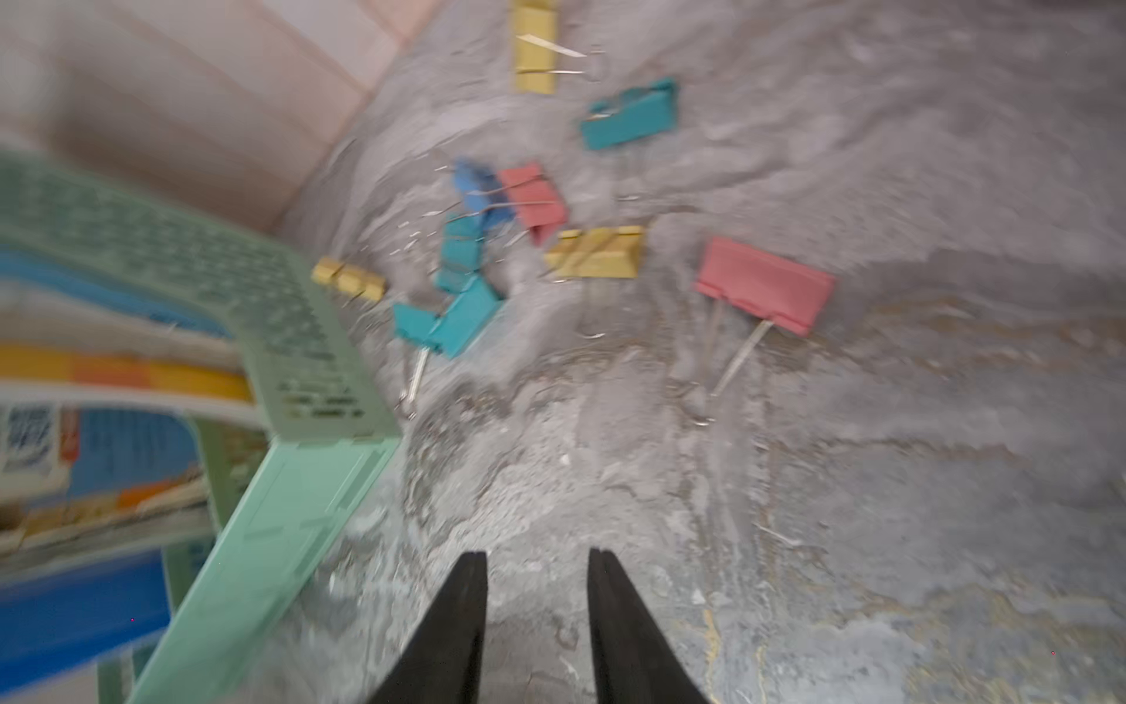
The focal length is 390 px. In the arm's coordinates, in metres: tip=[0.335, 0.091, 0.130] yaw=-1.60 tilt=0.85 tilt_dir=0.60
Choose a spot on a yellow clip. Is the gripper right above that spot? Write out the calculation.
Yellow clip: at (600, 253)
Spot straight below the gripper: (679, 500)
Gap right in the picture ≈ -0.032 m
Gap up in the picture ≈ 0.121 m
Picture right, in the arm's axes = (cos(yaw), sin(yaw)) = (cos(-1.60), sin(-1.60)) = (-0.029, -1.000)
Picture up, in the arm's axes = (-sin(yaw), cos(yaw)) = (1.000, -0.029)
Move = gap right * picture right + gap up * picture up = -0.032 * (-0.029, -1.000) + 0.121 * (1.000, -0.029) = (0.122, 0.028) m
New position = tip + move = (0.335, 0.091) + (0.122, 0.028) = (0.457, 0.119) m
Length of the move = sqrt(0.122^2 + 0.028^2) = 0.125 m
Lined up (within 0.02 m)? 0.125 >= 0.02, so no
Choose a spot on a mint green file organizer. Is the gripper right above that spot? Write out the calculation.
Mint green file organizer: at (146, 247)
Spot straight below the gripper: (679, 500)
Gap right in the picture ≈ -0.314 m
Gap up in the picture ≈ 0.146 m
Picture right, in the arm's axes = (cos(yaw), sin(yaw)) = (cos(-1.60), sin(-1.60)) = (-0.029, -1.000)
Picture up, in the arm's axes = (-sin(yaw), cos(yaw)) = (1.000, -0.029)
Move = gap right * picture right + gap up * picture up = -0.314 * (-0.029, -1.000) + 0.146 * (1.000, -0.029) = (0.155, 0.310) m
New position = tip + move = (0.335, 0.091) + (0.155, 0.310) = (0.490, 0.401) m
Length of the move = sqrt(0.155^2 + 0.310^2) = 0.347 m
Lined up (within 0.02 m)? 0.347 >= 0.02, so no
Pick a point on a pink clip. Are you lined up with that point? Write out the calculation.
Pink clip: at (525, 182)
Spot straight below the gripper: (679, 500)
Gap right in the picture ≈ -0.082 m
Gap up in the picture ≈ 0.179 m
Picture right, in the arm's axes = (cos(yaw), sin(yaw)) = (cos(-1.60), sin(-1.60)) = (-0.029, -1.000)
Picture up, in the arm's axes = (-sin(yaw), cos(yaw)) = (1.000, -0.029)
Move = gap right * picture right + gap up * picture up = -0.082 * (-0.029, -1.000) + 0.179 * (1.000, -0.029) = (0.181, 0.077) m
New position = tip + move = (0.335, 0.091) + (0.181, 0.077) = (0.516, 0.168) m
Length of the move = sqrt(0.181^2 + 0.077^2) = 0.197 m
Lined up (within 0.02 m)? 0.197 >= 0.02, so no
